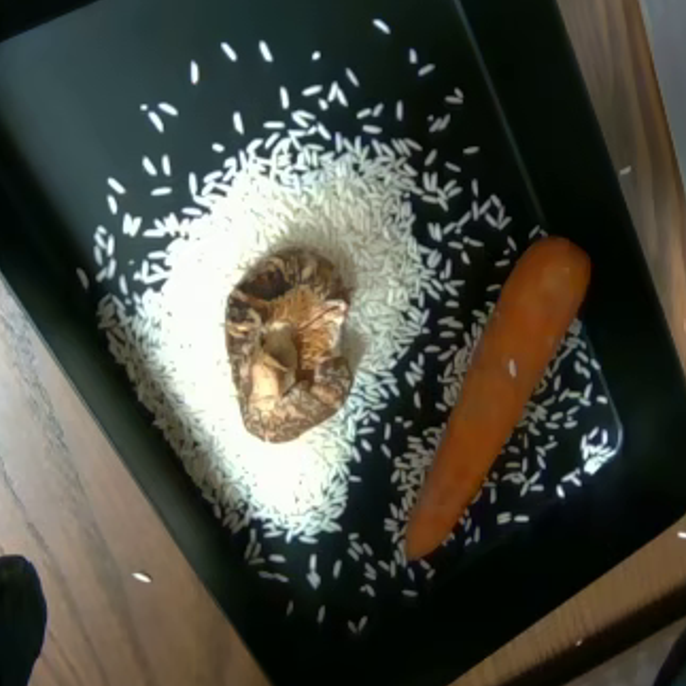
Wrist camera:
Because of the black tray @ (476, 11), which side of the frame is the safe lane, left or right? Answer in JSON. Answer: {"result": "left"}
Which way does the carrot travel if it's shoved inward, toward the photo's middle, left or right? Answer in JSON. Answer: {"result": "left"}
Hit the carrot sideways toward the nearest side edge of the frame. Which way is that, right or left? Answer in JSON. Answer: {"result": "right"}
